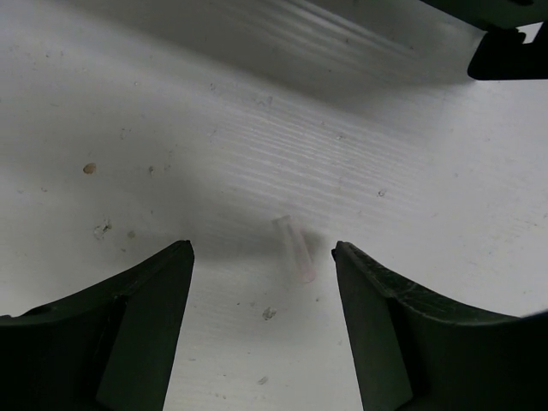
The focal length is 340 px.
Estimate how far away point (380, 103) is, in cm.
14.5
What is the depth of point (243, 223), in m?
0.155
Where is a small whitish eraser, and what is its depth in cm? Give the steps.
Pixel: (300, 261)
Edges: (285, 253), (306, 246)
Apparent size = √((306 − 285)² + (253 − 246)²) = 22 px
Actual size ≈ 1.0 cm
Depth = focal length × actual size / apparent size = 340 × 1.0 / 22 = 15.5 cm
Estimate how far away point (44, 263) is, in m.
0.149
